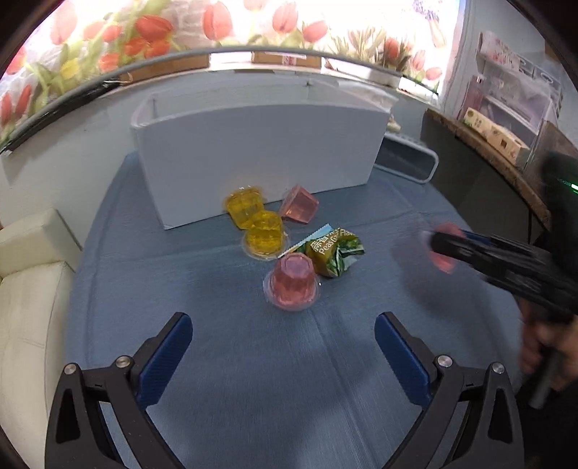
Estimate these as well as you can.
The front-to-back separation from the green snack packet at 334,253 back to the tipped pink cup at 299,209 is 4.5 centimeters.
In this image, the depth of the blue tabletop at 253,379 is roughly 13.8 centimeters.
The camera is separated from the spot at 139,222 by 21.8 centimeters.
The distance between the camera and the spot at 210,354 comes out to 14.6 centimeters.
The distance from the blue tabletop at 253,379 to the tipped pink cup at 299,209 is 16.5 centimeters.
